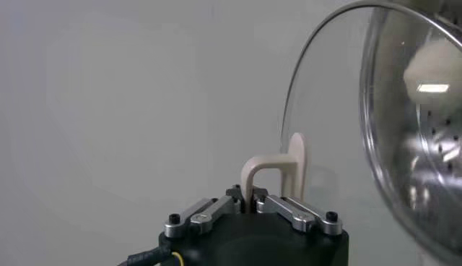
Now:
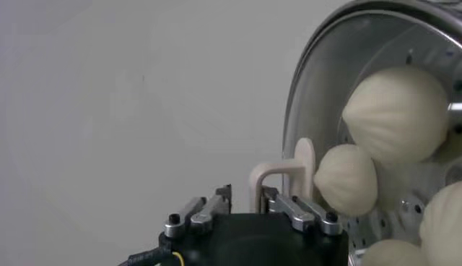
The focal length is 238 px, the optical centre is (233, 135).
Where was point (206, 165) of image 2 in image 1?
[269, 95]
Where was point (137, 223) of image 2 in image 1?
[203, 150]
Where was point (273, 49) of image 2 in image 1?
out of view
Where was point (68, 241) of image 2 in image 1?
[143, 164]
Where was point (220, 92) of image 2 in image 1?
[287, 21]
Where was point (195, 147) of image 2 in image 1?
[260, 77]
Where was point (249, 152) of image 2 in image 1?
[313, 82]
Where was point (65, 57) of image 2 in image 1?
out of view
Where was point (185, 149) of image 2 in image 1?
[251, 79]
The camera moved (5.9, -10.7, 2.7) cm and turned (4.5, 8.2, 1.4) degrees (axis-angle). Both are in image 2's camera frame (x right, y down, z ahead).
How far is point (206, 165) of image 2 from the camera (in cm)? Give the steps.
In image 1: (269, 95)
Lens distortion: small
With the camera's turn undone = (269, 95) rotated by (-4.5, -8.2, -1.4) degrees = (234, 114)
Shift in y = 114 − 165 = -51 px
Pixels from centre = 114 − 135 = -21 px
Depth = (focal length × move down − pixels from centre × move ahead) / shift = (238 × (-10.7) − (-21) × 2.7) / (-51) = (-2546.6 − (-56.7)) / (-51) = -2489.9 / (-51) = 48.8 cm
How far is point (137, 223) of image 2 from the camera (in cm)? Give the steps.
In image 1: (203, 150)
Lens distortion: small
With the camera's turn undone = (203, 150) rotated by (-4.5, -8.2, -1.4) degrees = (168, 171)
Shift in y = 171 − 223 = -52 px
Pixels from centre = 171 − 135 = 36 px
Depth = (focal length × move down − pixels from centre × move ahead) / shift = (238 × (-10.7) − 36 × 2.7) / (-52) = (-2546.6 − 97.2) / (-52) = -2643.8 / (-52) = 50.8 cm
